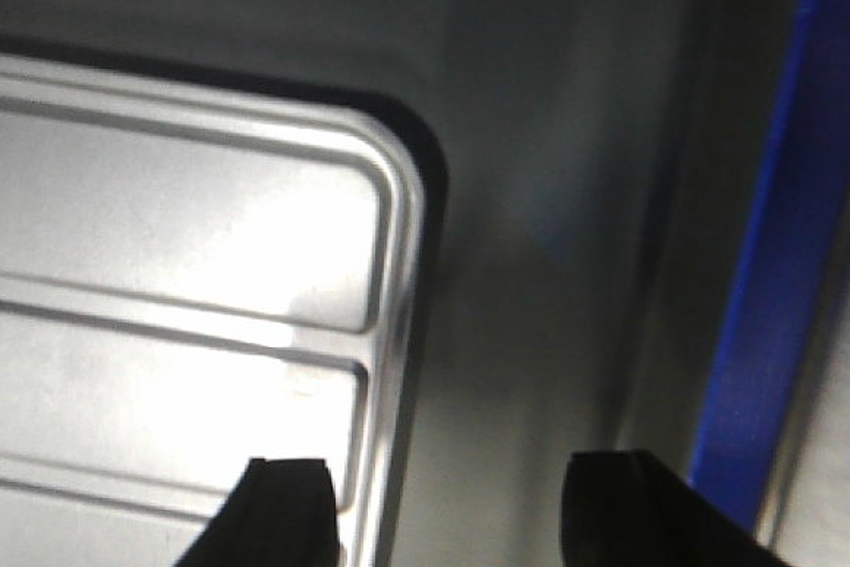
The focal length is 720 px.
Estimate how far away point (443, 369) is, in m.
0.155
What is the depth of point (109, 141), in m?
0.148
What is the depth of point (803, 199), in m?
0.136
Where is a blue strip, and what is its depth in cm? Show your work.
Position in the image: (792, 242)
Opposite edges: (744, 236), (829, 256)
Span in the image = sqrt((829 - 744)^2 + (256 - 236)^2) = 87 px
Physical span: about 1.7 cm
Depth = focal length * physical span / span in the image = 720 * 1.7 / 87 = 14.1 cm
